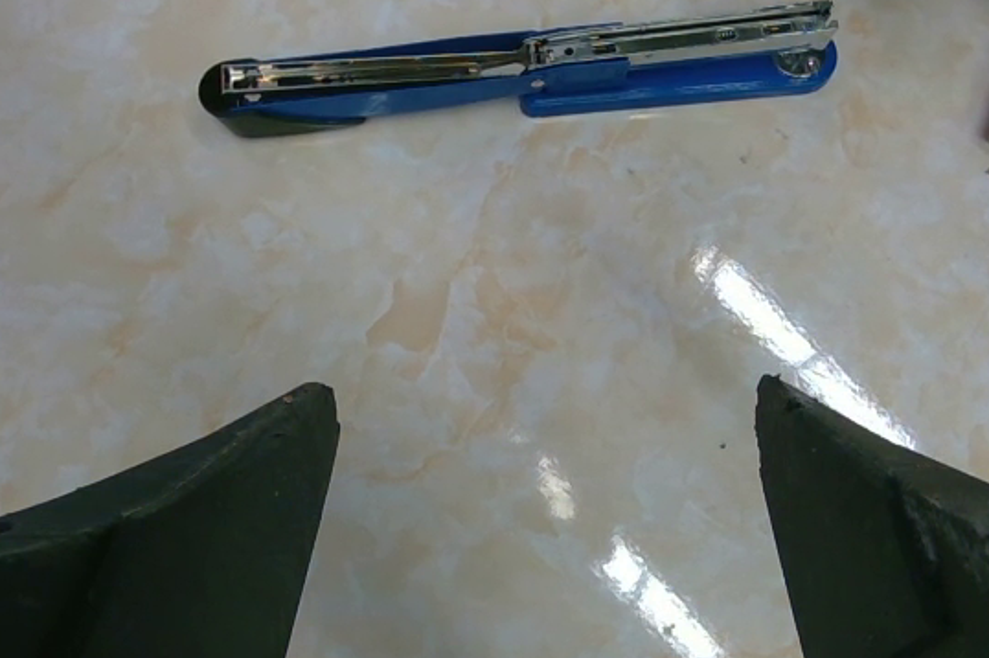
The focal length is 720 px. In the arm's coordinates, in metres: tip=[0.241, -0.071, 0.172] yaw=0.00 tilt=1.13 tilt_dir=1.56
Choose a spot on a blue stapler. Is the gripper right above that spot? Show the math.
Blue stapler: pixel (774, 50)
Going straight down, the gripper lands at: (539, 450)
Offset right in the picture ~ 0.107 m
Offset up in the picture ~ 0.176 m
Picture right, in the arm's axes = (cos(yaw), sin(yaw)) = (cos(0.00), sin(0.00)) = (1.000, 0.000)
Picture up, in the arm's axes = (-sin(yaw), cos(yaw)) = (0.000, 1.000)
Move = offset right * picture right + offset up * picture up = 0.107 * (1.000, 0.000) + 0.176 * (0.000, 1.000) = (0.107, 0.176) m
Goal = tip + move = (0.241, -0.071) + (0.107, 0.176) = (0.348, 0.105) m
Length of the move = sqrt(0.107**2 + 0.176**2) = 0.206 m
Lined up (within 0.02 m)? 0.206 >= 0.02, so no
